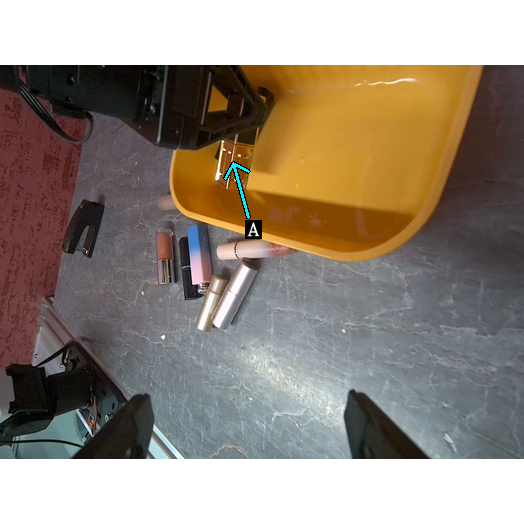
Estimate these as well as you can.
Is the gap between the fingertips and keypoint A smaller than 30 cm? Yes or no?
Yes.
